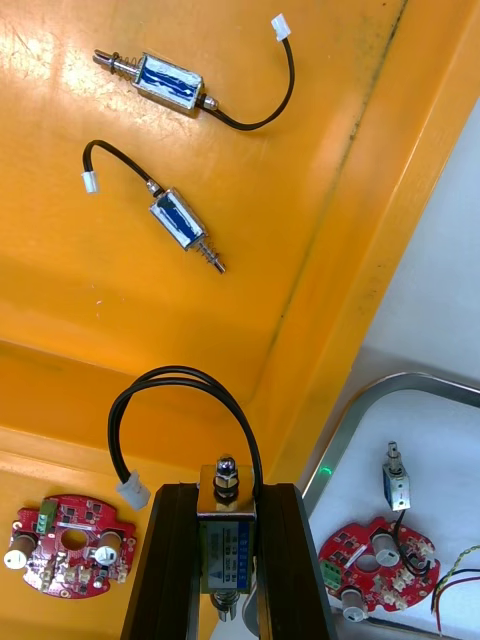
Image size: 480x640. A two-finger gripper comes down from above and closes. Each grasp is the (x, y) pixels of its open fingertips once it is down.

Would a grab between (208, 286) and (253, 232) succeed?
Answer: No

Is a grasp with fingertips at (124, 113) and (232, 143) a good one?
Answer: No

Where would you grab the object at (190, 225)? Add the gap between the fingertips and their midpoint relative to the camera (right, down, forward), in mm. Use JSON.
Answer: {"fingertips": [[149, 234], [197, 179]], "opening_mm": 40, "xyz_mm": [-31, -55, 212]}

